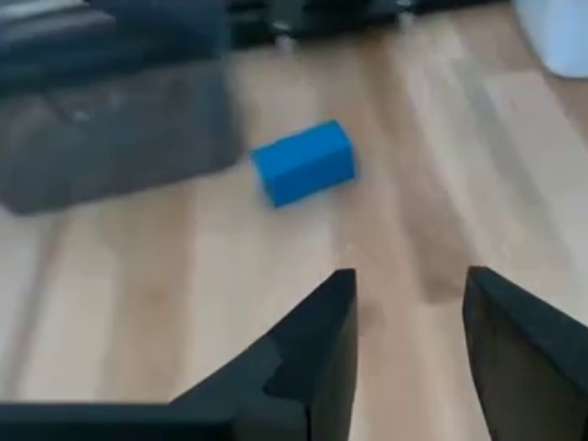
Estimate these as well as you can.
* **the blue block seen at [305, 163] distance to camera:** 13.3 in.
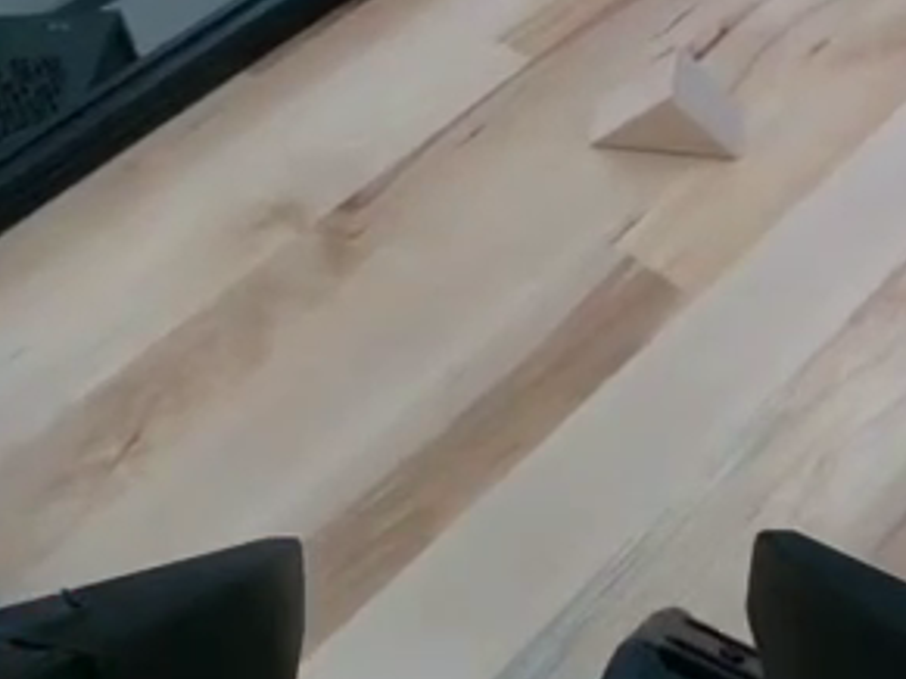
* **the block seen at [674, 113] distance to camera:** 14.9 in.
